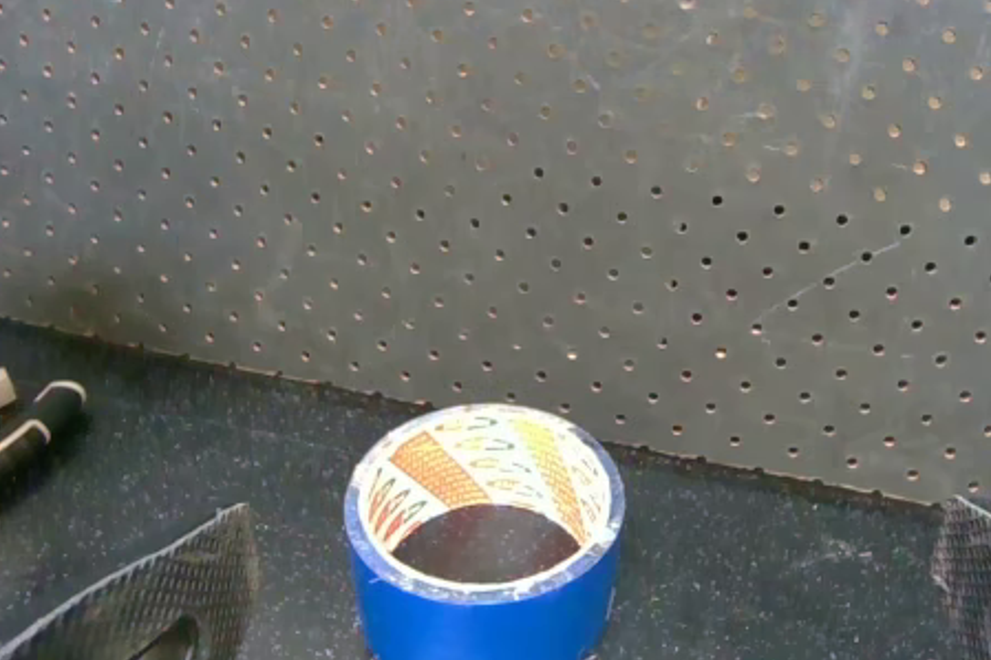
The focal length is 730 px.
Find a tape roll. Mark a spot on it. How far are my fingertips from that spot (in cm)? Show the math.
Where the fingertips would meet: pixel (600, 512), depth ≈ 9.9 cm
Tape roll: pixel (486, 482), depth ≈ 28.8 cm
Ahead = object depth − fingertip depth = 28.8 − 9.9 = 18.9 cm
Right of the fingertips ≈ -4.5 cm
Down from the fingertips ≈ 4.6 cm
Distance = √(ahead² + right² + down²) = √(18.9² + (-4.5)² + 4.6²) = 20.0 cm
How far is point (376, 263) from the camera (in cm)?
34.2
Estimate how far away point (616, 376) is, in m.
0.335
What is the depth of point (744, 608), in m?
0.268
